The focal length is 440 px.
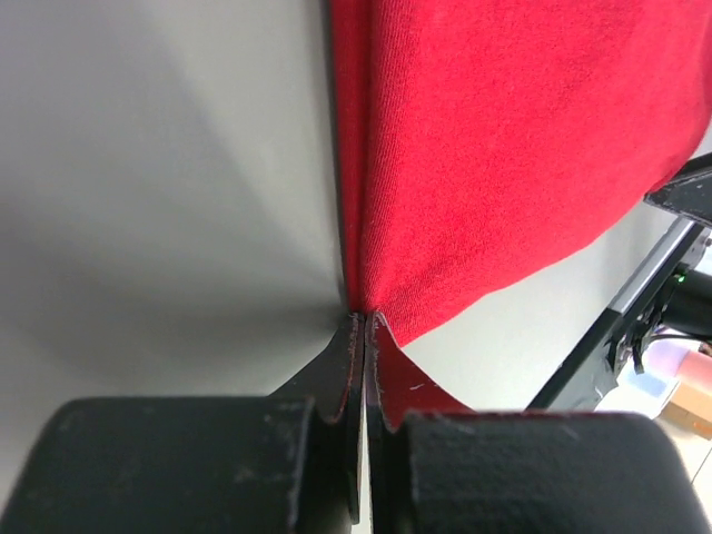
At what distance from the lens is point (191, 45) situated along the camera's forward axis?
0.086 m

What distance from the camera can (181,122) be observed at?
0.091 meters

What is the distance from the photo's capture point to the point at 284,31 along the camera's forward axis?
96 mm

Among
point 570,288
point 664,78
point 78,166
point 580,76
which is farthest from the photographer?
point 570,288

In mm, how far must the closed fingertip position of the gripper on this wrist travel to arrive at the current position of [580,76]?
126

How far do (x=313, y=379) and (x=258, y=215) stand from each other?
46 millimetres

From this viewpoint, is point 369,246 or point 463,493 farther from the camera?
point 369,246

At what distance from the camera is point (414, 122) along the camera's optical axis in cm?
12.2

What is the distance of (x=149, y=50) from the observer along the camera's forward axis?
8.2 cm

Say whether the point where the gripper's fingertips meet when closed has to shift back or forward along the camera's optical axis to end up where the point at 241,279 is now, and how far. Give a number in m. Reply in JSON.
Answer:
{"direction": "back", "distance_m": 0.033}

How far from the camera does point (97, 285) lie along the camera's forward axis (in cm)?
9.2

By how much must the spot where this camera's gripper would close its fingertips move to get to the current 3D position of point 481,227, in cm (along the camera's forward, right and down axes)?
(1.5, 4.4, -3.4)

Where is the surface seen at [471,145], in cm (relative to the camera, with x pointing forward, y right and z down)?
(14.4, 3.6, -4.1)

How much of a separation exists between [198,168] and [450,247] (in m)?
0.092

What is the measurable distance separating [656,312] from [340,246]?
41.6 cm

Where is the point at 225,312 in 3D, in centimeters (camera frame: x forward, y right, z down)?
(11.7, -3.7, 1.2)

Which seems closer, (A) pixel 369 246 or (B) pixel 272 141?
(B) pixel 272 141

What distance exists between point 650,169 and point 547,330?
0.115m

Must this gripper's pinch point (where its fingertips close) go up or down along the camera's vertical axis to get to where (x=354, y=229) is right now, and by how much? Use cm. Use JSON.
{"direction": "up", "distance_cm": 3.0}

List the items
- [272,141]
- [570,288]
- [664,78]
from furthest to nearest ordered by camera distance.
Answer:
1. [570,288]
2. [664,78]
3. [272,141]

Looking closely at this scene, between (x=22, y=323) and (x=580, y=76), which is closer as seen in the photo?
(x=22, y=323)

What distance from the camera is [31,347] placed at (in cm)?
8.9

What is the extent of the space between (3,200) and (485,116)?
0.129 m

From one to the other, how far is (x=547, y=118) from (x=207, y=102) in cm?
12.7

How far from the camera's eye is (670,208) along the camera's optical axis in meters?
0.273

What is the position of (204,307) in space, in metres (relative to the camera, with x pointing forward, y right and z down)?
(0.112, -0.041, 0.010)

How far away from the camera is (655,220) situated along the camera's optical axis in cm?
35.3
